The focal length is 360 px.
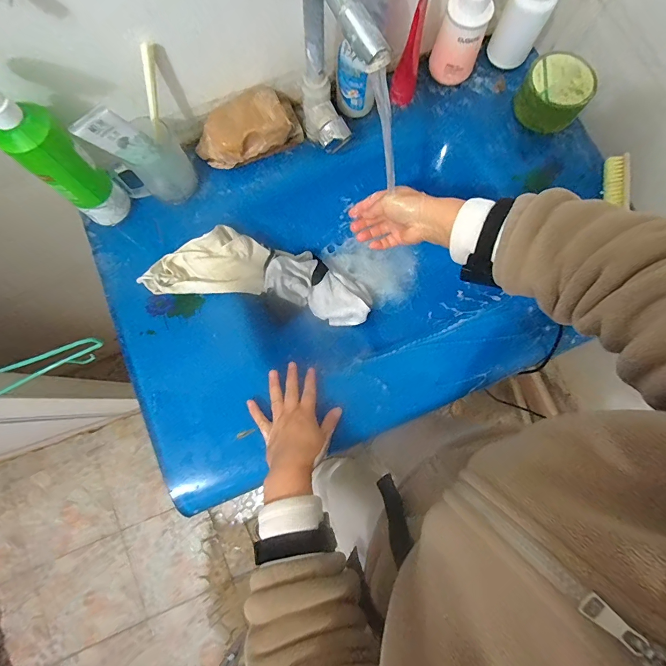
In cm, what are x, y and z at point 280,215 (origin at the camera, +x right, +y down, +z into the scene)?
(-8.8, -19.5, 59.9)

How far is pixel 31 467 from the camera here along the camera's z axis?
3.950ft

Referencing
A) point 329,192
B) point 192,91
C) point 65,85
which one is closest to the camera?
point 65,85

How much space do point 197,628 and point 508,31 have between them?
1.65 metres

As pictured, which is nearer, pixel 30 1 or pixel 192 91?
pixel 30 1

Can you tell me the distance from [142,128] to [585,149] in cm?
63.5

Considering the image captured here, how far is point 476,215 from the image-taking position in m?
0.40

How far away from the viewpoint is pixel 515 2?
50.2cm

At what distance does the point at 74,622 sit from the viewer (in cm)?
110.9

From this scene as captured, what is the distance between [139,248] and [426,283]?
18.47 inches

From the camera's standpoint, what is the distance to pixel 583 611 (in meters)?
0.17

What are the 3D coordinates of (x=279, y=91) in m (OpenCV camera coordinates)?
(-0.082, -0.369, 0.553)

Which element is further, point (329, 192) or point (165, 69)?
point (329, 192)

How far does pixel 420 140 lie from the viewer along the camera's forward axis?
598 millimetres

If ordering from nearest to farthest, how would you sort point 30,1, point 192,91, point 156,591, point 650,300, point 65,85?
point 650,300 → point 30,1 → point 65,85 → point 192,91 → point 156,591

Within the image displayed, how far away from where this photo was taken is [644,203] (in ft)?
2.18

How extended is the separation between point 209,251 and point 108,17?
0.26 metres

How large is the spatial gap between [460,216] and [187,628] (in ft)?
4.63

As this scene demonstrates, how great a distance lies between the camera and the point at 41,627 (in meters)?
1.12

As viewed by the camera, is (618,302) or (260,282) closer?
(618,302)

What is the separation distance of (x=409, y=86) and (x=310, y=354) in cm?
43.8

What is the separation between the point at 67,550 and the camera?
1.17 meters

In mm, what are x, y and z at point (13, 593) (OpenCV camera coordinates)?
(-1006, 820, 1139)
